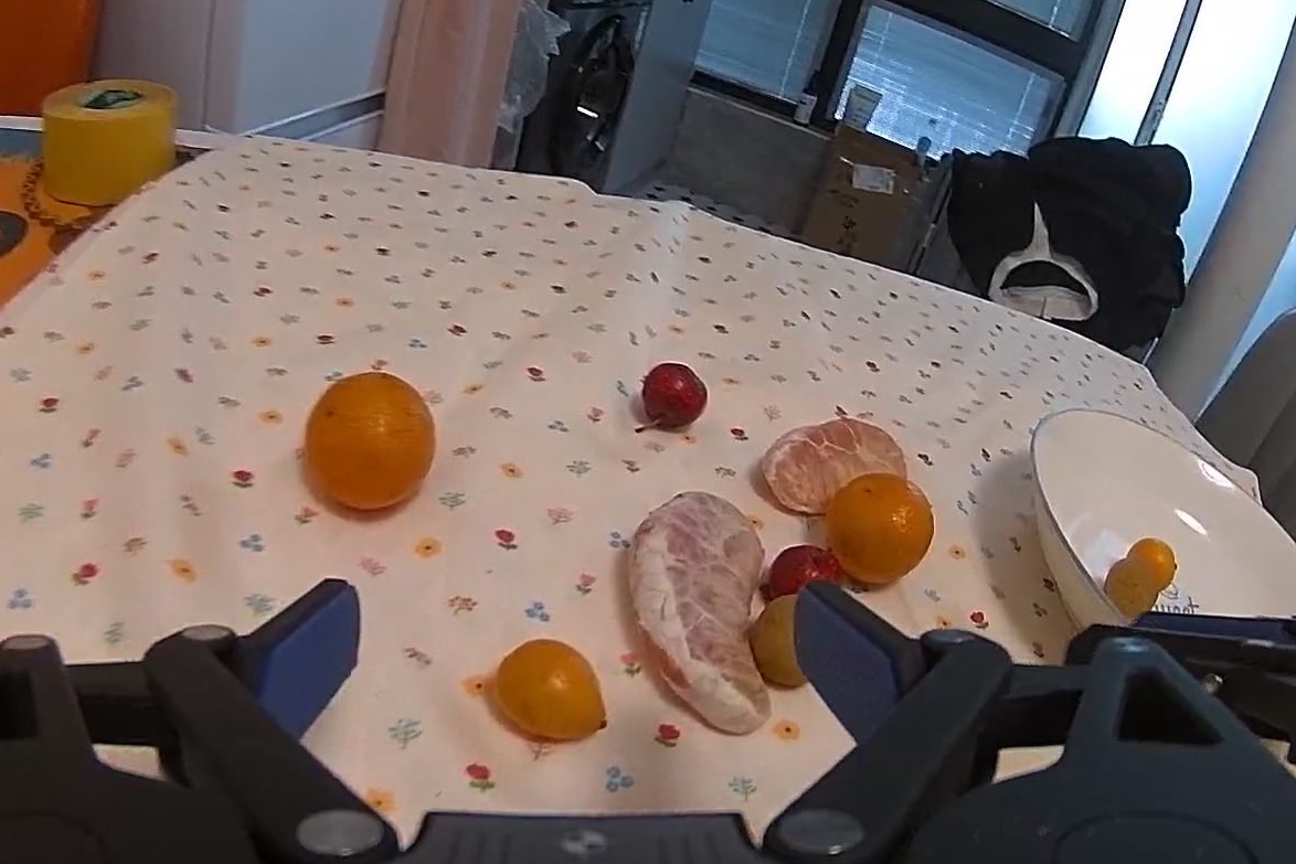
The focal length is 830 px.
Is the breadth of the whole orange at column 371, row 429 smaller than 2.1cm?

nope

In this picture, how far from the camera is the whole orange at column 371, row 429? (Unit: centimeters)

It's roughly 23.3cm from the lens.

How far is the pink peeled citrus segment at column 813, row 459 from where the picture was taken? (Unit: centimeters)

It's roughly 30.0cm from the lens.

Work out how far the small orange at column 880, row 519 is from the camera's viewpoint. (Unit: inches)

The small orange at column 880, row 519 sits about 10.3in away.

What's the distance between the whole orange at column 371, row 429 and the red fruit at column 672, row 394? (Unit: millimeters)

It's about 125mm.

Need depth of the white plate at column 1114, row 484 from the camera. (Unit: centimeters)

The camera is 34.0cm from the white plate at column 1114, row 484.

